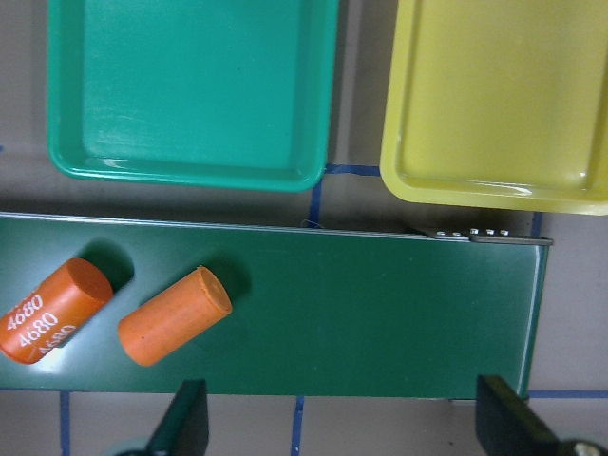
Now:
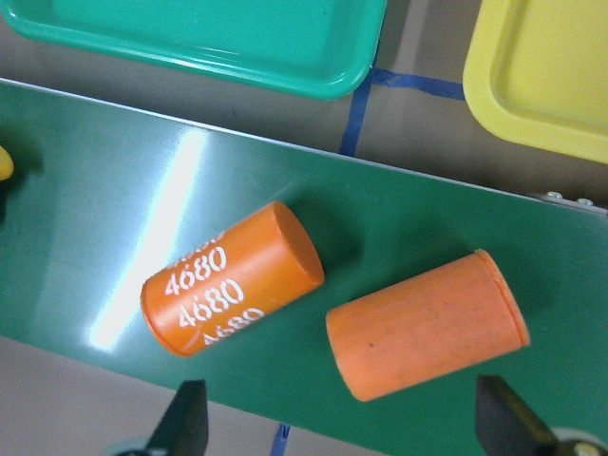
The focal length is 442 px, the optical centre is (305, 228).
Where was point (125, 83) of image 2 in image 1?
[150, 194]
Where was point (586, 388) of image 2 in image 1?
[475, 334]
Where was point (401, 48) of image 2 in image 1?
[337, 150]
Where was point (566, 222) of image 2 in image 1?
[450, 249]
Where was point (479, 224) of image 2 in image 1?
[406, 258]
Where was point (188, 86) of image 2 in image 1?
[198, 191]
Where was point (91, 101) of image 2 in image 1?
[157, 224]
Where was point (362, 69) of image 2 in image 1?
[319, 171]
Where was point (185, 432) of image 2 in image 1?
on the gripper
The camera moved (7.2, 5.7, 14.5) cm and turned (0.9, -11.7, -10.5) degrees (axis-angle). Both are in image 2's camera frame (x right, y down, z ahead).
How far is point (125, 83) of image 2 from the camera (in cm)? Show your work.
Match in image 1: (150, 194)
Lens distortion: small
With the camera's turn undone = (150, 194) rotated by (-0.9, 11.7, 10.5) degrees = (253, 184)
Parallax in x = 253 − 125 = 128 px
Pixels from centre = 253 − 305 = -52 px
Depth = (focal length × move right − pixels from centre × move ahead) / parallax = (442 × 7.2 − (-52) × 14.5) / 128 = (3182.4 − (-754)) / 128 = 3936.4 / 128 = 30.8 cm
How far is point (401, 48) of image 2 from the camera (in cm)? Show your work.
Match in image 1: (337, 150)
Lens distortion: small
With the camera's turn undone = (337, 150) rotated by (-0.9, 11.7, 10.5) degrees = (444, 170)
Parallax in y = 170 − 48 = 122 px
Pixels from centre = 170 − 228 = -58 px
Depth = (focal length × move down − pixels from centre × move ahead) / parallax = (442 × 5.7 − (-58) × 14.5) / 122 = (2519.4 − (-841)) / 122 = 3360.4 / 122 = 27.5 cm
